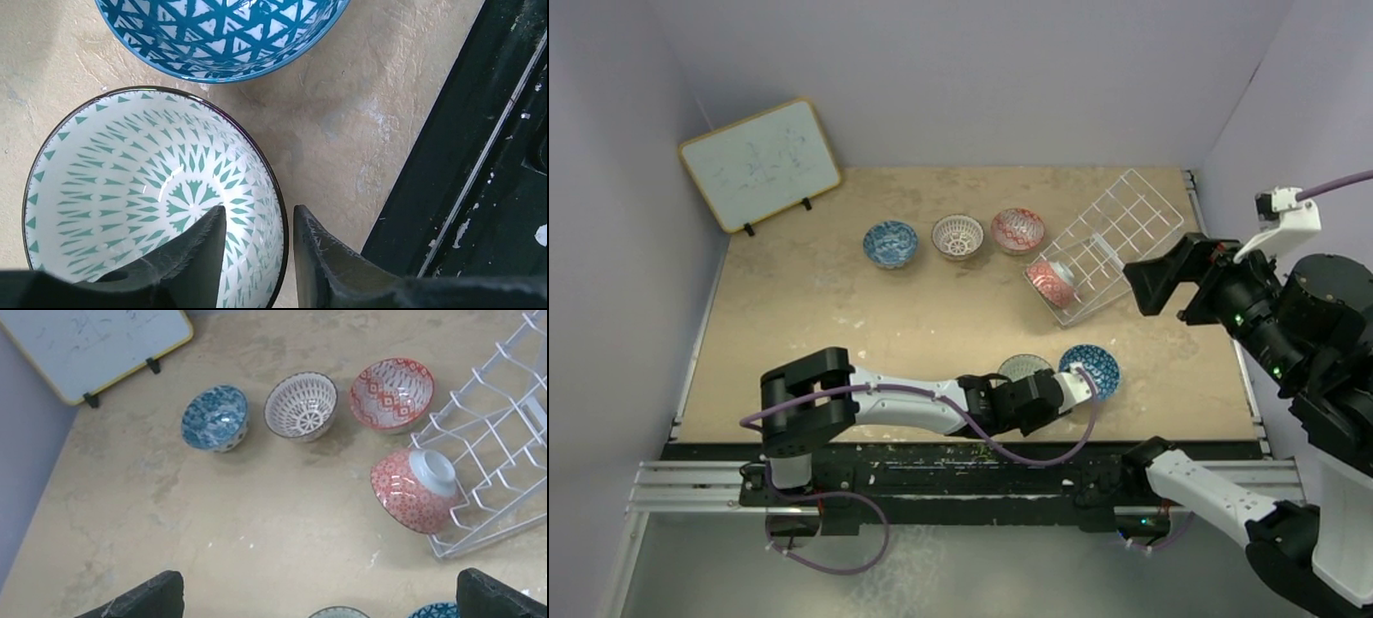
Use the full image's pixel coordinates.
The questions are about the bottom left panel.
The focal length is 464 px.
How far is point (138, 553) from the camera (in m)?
0.75
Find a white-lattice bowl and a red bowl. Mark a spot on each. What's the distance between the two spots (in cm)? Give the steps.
White-lattice bowl: pixel (300, 405), depth ~ 72.0 cm
Red bowl: pixel (392, 393), depth ~ 68.3 cm
Difference in the image plane ~ 13.8 cm
Depth difference = 72.0 - 68.3 = 3.7 cm
Total distance = sqrt(difference in the image plane**2 + depth difference**2) = sqrt(13.8**2 + 3.7**2) = 14.3 cm
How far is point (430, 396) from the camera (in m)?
0.63
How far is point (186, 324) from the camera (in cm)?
86.7
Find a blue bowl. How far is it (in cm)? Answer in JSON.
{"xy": [215, 418], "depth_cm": 77.3}
